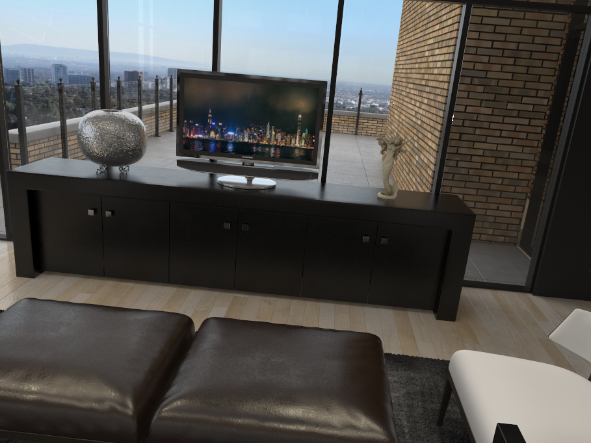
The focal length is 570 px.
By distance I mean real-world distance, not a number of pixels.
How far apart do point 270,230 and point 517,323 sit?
1.80 meters

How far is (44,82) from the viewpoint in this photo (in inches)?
174

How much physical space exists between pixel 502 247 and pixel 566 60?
138 centimetres

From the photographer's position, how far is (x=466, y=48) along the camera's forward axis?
13.6 feet

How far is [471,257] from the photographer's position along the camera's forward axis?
14.8 ft

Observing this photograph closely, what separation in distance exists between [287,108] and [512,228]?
6.49ft

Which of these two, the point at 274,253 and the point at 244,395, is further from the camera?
the point at 274,253

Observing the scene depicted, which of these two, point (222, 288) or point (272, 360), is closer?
point (272, 360)

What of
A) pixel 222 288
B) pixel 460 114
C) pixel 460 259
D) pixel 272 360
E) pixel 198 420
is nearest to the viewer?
pixel 198 420

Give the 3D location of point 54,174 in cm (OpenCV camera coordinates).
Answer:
(-157, -30, 378)

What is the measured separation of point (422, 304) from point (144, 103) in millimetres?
2522

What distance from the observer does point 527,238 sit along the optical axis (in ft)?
14.6

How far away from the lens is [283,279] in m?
3.92

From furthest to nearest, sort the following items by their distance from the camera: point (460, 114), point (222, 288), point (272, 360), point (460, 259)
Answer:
point (460, 114) → point (222, 288) → point (460, 259) → point (272, 360)

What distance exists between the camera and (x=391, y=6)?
413 centimetres

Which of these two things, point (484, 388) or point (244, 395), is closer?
point (244, 395)

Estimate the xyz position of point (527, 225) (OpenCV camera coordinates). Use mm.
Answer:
(1774, 36, 4428)

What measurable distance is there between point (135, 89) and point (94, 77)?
314 millimetres

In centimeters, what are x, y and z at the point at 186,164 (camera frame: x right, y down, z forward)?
(-75, -39, 400)

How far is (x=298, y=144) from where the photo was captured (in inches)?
154

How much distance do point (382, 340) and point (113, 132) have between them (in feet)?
7.14

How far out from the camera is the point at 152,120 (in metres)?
4.43

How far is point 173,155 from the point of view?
4.48 metres
